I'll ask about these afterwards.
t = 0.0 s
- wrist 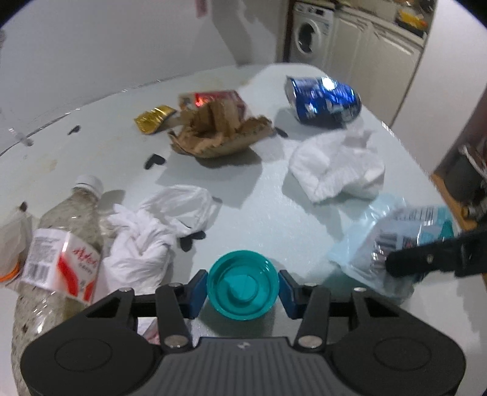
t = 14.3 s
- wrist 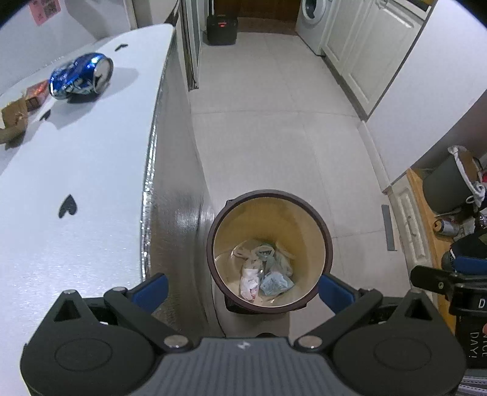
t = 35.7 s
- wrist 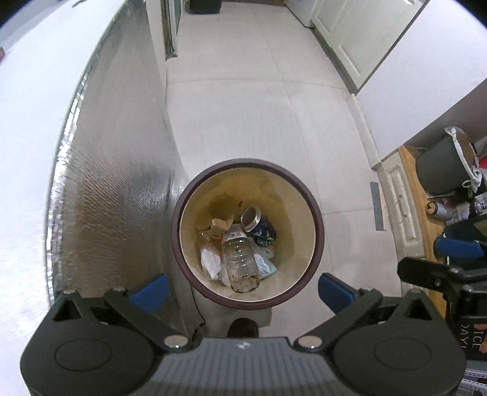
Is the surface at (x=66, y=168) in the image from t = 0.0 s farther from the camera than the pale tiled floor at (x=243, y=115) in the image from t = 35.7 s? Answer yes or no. no
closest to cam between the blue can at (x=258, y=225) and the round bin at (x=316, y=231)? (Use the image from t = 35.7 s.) round bin
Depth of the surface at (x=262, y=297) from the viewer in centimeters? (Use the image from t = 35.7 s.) 35.9
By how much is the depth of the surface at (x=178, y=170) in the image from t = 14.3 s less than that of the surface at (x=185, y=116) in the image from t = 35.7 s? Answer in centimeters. 62.8
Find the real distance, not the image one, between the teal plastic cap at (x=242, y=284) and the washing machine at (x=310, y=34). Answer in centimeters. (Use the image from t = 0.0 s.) 232.1
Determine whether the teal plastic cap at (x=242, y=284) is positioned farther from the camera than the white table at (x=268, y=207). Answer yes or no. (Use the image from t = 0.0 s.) no
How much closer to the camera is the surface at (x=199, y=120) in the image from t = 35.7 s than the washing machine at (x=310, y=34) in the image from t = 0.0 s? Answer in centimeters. 53.5
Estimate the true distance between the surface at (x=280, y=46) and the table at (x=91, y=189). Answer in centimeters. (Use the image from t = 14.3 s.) 209.6
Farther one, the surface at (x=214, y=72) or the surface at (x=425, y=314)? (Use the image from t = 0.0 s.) surface at (x=214, y=72)
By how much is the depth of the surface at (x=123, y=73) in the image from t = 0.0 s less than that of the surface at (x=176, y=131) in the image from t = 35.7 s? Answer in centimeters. 59.6
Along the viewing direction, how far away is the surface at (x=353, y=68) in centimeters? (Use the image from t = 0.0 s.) 130.7
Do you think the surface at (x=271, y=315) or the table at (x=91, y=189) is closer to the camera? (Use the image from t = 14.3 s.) table at (x=91, y=189)
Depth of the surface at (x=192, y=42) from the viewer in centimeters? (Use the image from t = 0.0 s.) 32.3
